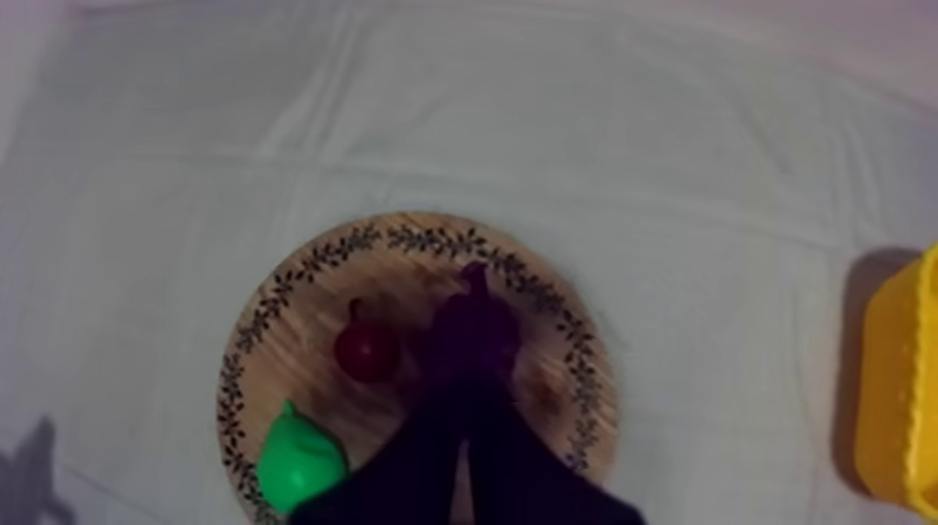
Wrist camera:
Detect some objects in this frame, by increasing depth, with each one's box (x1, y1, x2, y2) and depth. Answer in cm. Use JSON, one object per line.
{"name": "yellow plastic basket", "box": [854, 247, 938, 521], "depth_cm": 28.0}
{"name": "green toy fruit", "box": [257, 401, 348, 514], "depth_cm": 33.6}
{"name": "red toy cherry", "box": [334, 299, 401, 383], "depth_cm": 36.0}
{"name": "round wooden plate", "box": [216, 212, 617, 525], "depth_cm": 40.9}

